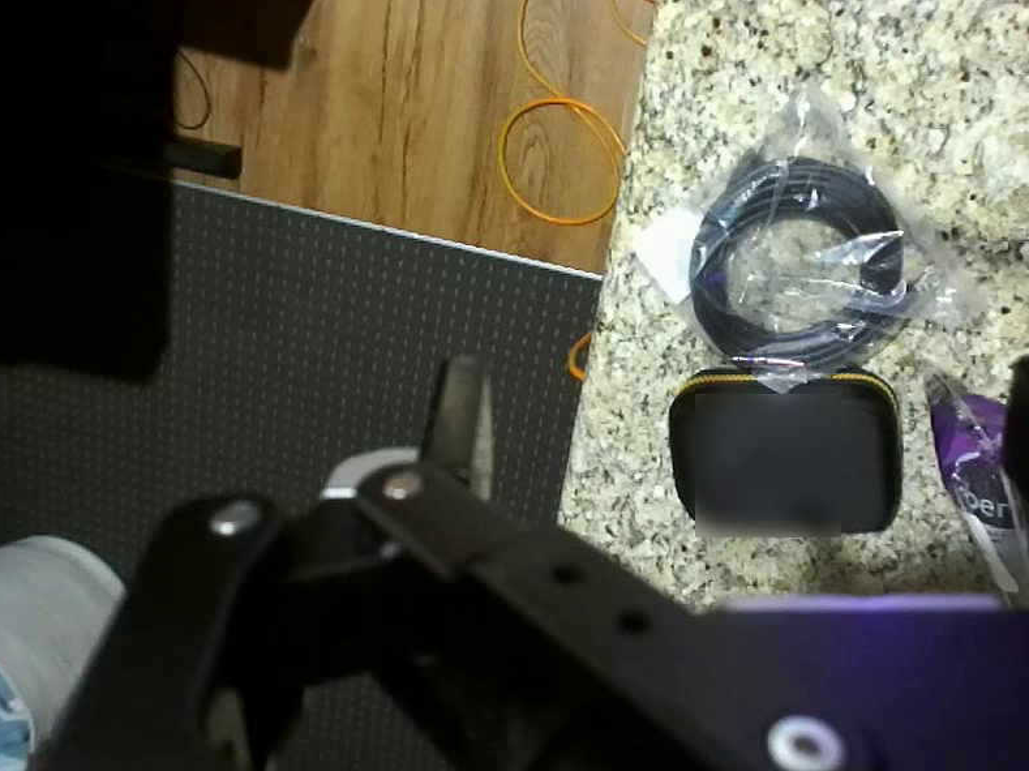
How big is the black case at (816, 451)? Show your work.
True span ≈ 13.8 cm
Edge pixels: (671, 451), (901, 451)
Span in pixels = 901 - 671 = 230 px
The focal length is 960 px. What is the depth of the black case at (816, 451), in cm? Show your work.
Depth = focal length × true span / span in pixels = 960 × 13.8 / 230 = 57.6 cm
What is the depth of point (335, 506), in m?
0.118
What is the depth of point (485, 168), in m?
1.521
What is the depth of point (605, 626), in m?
0.085
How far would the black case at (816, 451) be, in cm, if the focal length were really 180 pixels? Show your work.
Depth = focal length × true span / span in pixels = 180 × 13.8 / 230 = 10.8 cm
